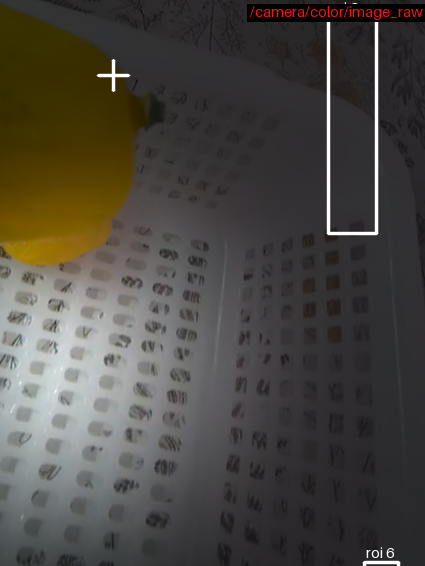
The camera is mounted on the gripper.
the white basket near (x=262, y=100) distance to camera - 8.4 in
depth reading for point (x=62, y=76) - 3.0 in
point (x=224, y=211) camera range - 11.3 in
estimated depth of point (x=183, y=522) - 10.7 in
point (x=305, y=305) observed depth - 9.8 in
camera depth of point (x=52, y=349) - 10.5 in
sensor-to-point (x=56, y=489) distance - 10.1 in
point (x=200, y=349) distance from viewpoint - 11.3 in
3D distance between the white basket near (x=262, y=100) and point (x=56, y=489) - 7.5 in
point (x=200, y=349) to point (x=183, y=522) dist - 2.8 in
